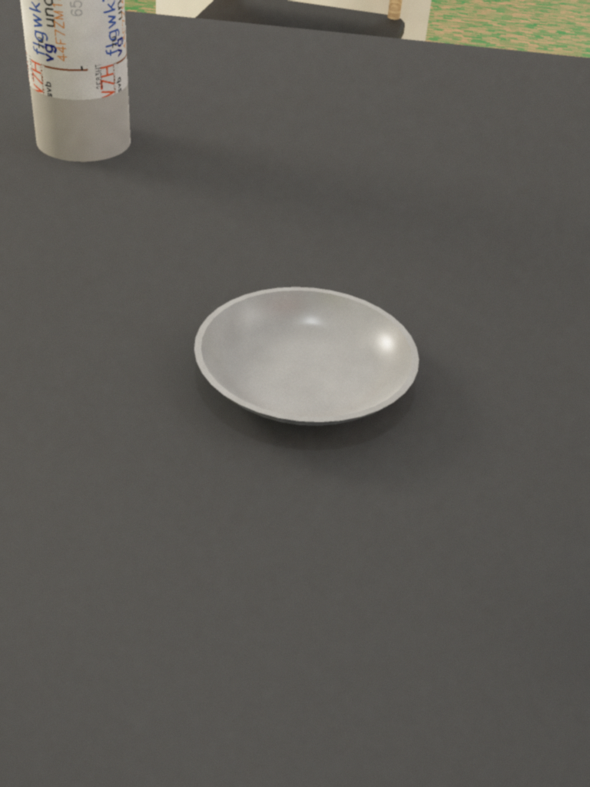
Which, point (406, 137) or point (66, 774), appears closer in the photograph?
point (66, 774)

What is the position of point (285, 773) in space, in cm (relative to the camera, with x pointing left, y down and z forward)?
(0.3, 11.5, 28.8)

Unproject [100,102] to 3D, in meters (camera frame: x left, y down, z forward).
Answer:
(0.118, -0.177, 0.575)

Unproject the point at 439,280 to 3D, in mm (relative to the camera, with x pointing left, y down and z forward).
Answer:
(-78, -61, 513)

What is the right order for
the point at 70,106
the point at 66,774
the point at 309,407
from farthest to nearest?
1. the point at 70,106
2. the point at 309,407
3. the point at 66,774

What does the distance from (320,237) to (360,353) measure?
0.117 meters

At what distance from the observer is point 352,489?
1.260 ft

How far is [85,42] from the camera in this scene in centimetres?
55.0

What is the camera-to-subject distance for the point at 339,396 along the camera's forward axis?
42.3 cm

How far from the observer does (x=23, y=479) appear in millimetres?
376

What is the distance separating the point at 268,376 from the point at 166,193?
19.0cm

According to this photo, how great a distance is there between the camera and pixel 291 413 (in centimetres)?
41.2

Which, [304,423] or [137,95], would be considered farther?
[137,95]

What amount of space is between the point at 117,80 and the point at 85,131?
36 millimetres

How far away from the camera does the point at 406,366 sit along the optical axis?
42.4cm

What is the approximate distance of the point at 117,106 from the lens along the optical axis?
0.587 meters

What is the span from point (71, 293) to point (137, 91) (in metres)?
0.267

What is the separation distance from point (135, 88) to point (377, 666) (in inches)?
19.97

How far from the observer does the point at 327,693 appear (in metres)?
0.310

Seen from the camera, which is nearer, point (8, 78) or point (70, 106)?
point (70, 106)

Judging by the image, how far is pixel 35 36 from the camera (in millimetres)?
551

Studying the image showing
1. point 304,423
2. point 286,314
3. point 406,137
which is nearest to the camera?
point 304,423

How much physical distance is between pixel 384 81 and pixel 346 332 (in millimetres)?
353
